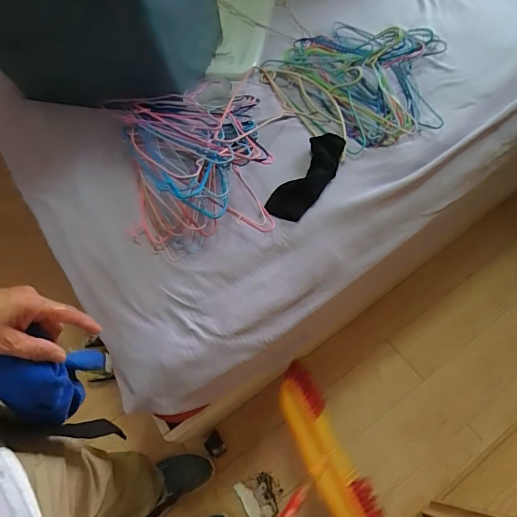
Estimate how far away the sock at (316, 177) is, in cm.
81.9
